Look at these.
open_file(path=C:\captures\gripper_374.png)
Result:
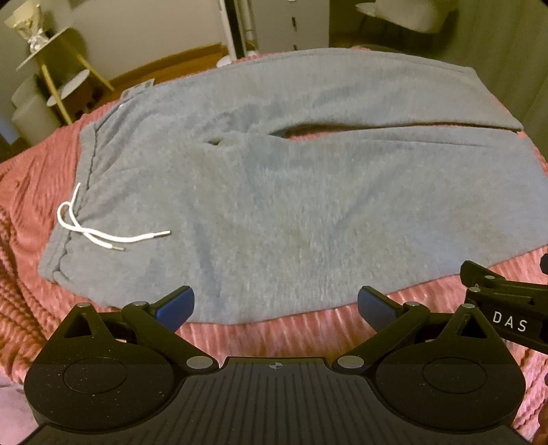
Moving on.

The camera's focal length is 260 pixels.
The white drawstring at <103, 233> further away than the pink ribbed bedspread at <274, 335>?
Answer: yes
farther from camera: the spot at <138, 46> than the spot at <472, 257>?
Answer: yes
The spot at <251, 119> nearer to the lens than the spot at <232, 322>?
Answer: no
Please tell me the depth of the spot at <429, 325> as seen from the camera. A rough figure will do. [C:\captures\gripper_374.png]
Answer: Roughly 0.08 m.
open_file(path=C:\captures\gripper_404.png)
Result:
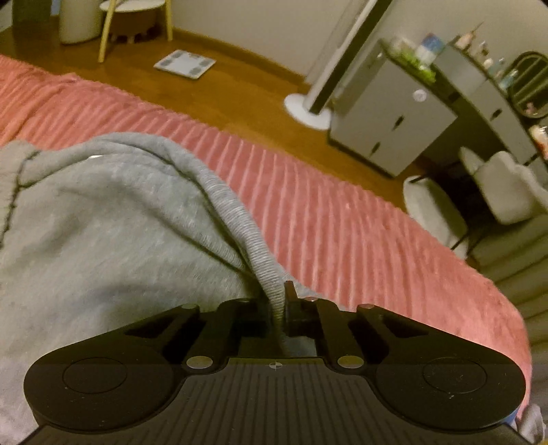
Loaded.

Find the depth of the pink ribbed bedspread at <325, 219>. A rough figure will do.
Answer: The pink ribbed bedspread at <325, 219> sits about 0.23 m away.
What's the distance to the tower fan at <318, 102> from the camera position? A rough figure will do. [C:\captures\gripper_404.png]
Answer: Roughly 1.18 m from the viewpoint.
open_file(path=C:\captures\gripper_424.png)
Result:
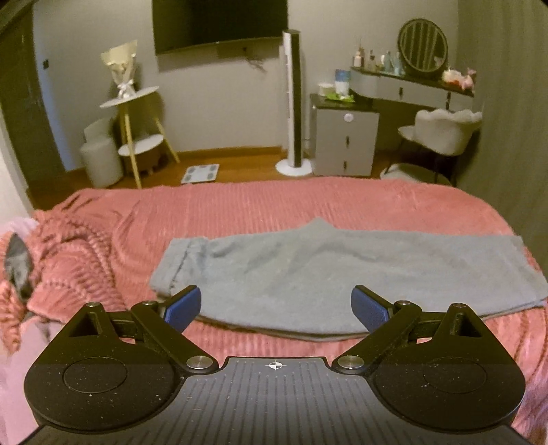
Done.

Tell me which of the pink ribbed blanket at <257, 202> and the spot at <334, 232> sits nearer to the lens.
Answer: The spot at <334, 232> is nearer the lens.
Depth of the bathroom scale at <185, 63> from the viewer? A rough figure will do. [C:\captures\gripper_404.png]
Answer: Its depth is about 1.10 m.
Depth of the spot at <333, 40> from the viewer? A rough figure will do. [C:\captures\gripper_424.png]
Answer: The camera is 1.39 m from the spot at <333, 40>.
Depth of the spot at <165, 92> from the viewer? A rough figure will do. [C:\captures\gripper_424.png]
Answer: Looks like 1.69 m.
